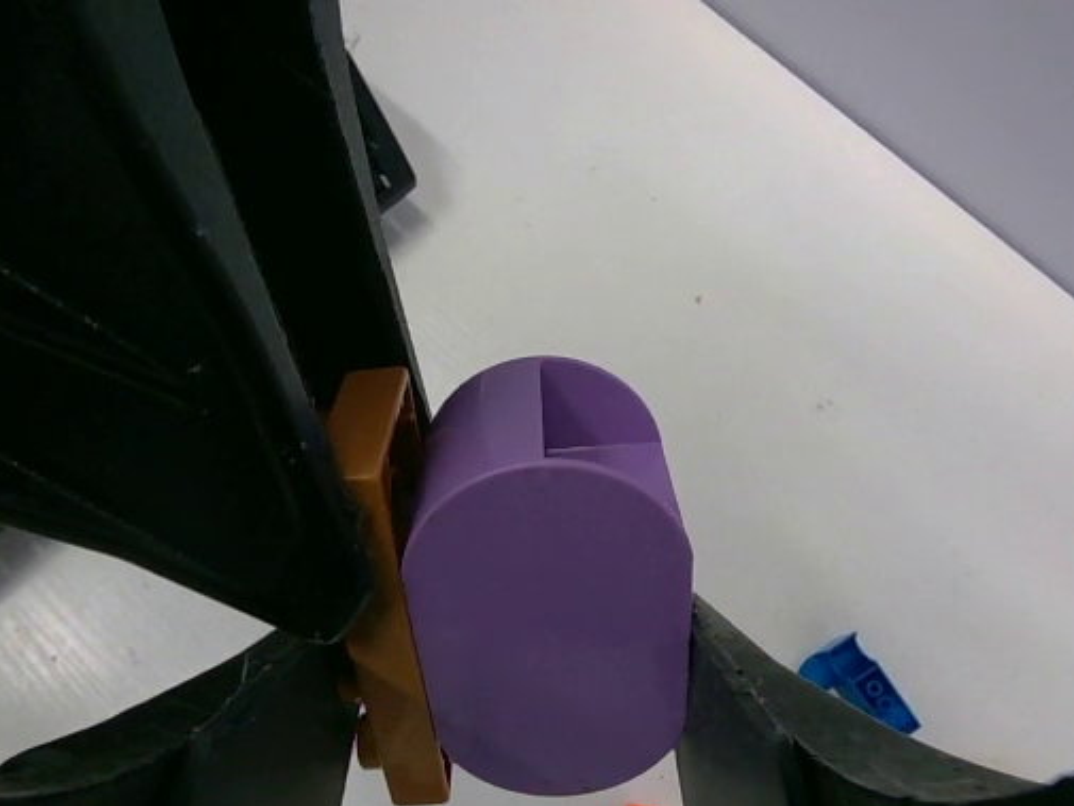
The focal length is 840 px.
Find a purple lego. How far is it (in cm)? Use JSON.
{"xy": [549, 553], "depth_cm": 10.6}
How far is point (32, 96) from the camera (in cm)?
7.2
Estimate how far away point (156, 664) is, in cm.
36.4
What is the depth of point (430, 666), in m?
0.116
